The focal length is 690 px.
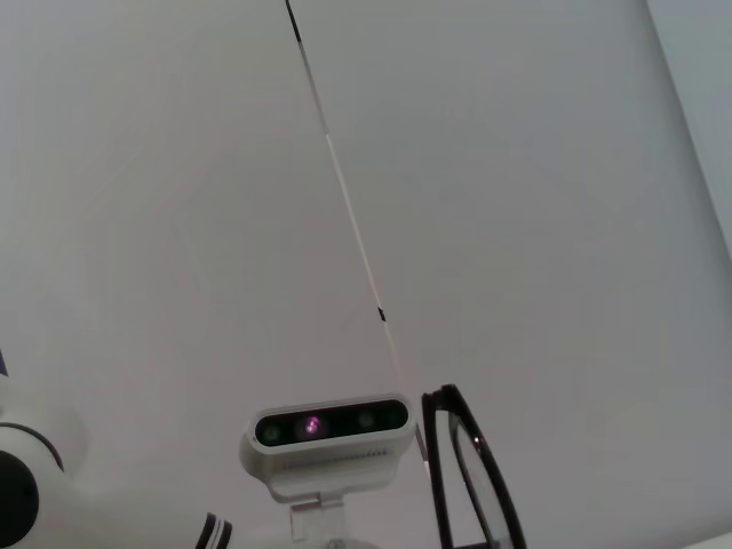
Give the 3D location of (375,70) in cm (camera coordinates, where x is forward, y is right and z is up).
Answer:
(76.3, 0.2, 22.6)

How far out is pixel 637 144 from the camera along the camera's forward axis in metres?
0.791

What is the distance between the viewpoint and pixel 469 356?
76.7cm

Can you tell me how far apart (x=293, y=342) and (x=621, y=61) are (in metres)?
0.486

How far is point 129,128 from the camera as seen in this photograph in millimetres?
734

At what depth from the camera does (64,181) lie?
725 millimetres

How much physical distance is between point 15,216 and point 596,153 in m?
0.628

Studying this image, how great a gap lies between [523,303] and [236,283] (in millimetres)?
317

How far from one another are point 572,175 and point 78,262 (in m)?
0.542

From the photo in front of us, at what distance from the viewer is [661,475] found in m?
0.783

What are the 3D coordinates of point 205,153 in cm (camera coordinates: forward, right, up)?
(74.1, -18.0, 13.1)

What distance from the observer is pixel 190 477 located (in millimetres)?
730

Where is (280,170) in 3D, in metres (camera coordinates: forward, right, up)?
(0.749, -0.101, 0.114)

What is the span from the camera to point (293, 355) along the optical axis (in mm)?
746

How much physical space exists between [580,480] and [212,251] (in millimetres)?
478

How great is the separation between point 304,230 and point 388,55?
21.4cm

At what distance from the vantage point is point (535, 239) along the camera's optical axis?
2.551 feet

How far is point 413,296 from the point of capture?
30.00 inches
